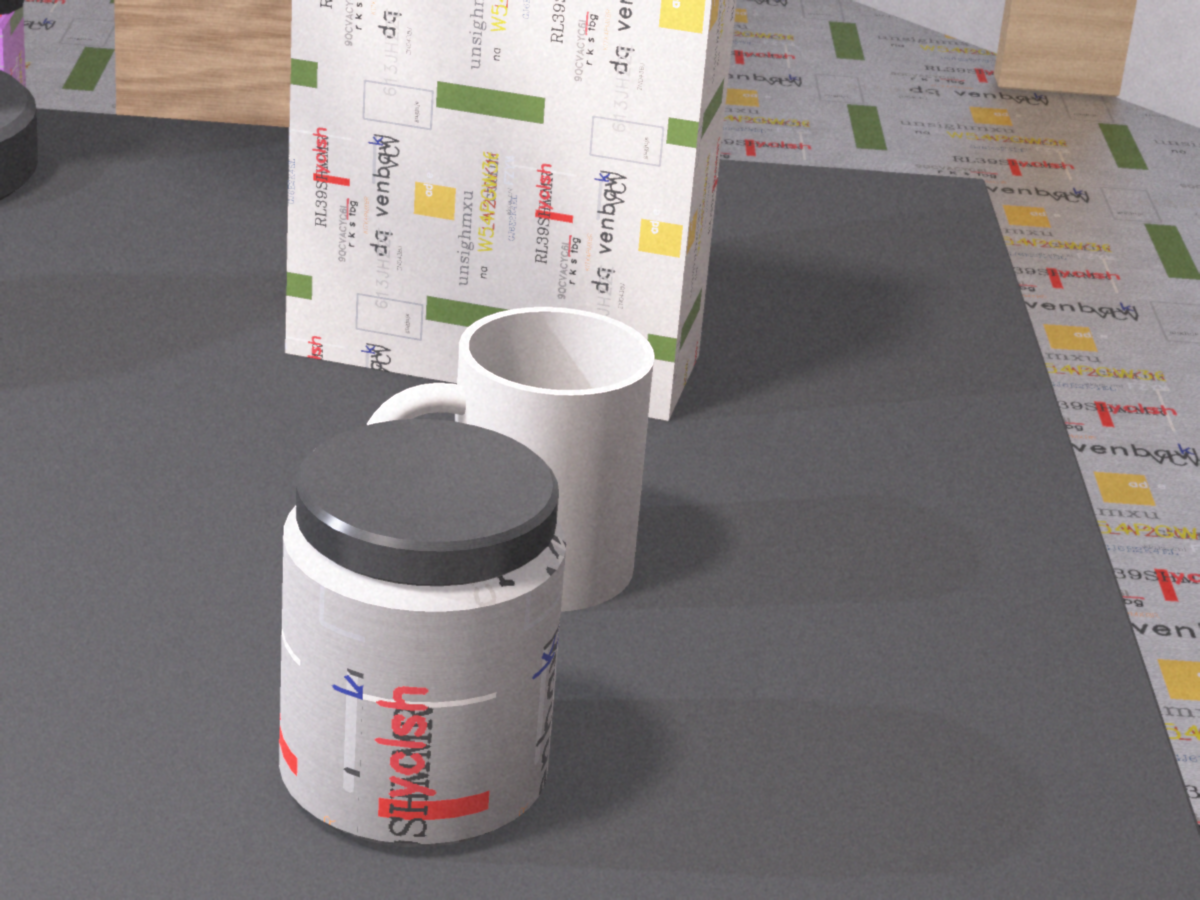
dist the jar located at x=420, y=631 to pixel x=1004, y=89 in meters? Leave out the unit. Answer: 2.949
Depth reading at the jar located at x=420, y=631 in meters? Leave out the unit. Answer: 0.720
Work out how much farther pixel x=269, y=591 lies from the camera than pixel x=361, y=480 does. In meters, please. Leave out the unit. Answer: 0.146
